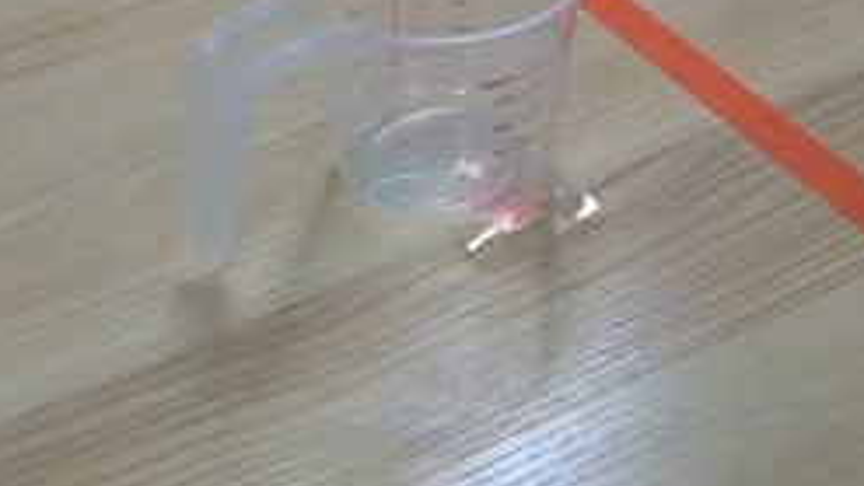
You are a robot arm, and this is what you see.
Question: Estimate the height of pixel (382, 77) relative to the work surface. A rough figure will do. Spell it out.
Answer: Seven centimetres.

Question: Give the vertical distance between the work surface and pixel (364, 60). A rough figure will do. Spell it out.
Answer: Seven centimetres.

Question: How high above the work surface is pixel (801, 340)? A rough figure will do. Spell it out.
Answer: Zero centimetres.

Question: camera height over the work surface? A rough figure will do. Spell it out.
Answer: Thirty-one centimetres.

